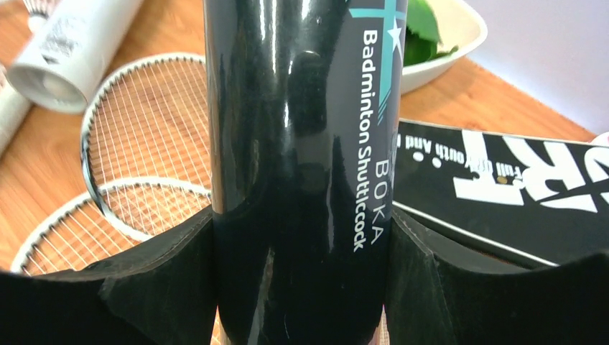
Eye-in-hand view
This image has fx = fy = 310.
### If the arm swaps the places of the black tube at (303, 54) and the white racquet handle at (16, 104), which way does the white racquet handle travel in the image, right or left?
right

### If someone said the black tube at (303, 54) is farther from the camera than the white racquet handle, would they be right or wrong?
wrong

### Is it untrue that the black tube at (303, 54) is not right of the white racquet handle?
yes

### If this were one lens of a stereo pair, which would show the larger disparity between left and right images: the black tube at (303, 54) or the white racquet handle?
the black tube

